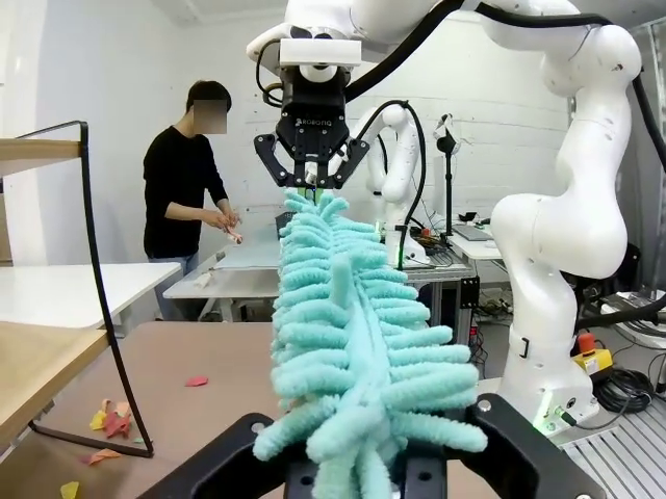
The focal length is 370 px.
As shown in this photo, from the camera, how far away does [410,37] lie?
14.38 inches

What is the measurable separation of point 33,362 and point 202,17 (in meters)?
3.52

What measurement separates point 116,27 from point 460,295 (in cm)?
259.7

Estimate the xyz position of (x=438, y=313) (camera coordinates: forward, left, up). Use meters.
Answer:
(1.846, -0.494, -0.225)

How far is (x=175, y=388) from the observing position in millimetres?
502

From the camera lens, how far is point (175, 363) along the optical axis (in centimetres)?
57.5

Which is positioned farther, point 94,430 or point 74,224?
point 74,224

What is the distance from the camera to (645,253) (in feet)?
8.90

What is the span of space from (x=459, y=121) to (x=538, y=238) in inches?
116.97

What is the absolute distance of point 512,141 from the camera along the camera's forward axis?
10.262ft

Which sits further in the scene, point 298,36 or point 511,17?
point 511,17

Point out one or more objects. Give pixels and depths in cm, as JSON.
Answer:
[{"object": "shelf", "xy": [31, 364], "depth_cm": 23.4}, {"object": "duster", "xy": [343, 344], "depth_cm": 10.5}]

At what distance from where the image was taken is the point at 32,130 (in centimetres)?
119.4

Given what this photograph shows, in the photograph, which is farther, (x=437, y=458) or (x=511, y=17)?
(x=511, y=17)

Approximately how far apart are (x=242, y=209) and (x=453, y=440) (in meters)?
3.30

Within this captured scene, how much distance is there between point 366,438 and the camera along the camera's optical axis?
80 millimetres

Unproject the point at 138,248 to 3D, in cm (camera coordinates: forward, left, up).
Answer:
(228.9, 136.5, 13.5)

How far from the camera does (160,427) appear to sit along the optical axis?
41.0 cm
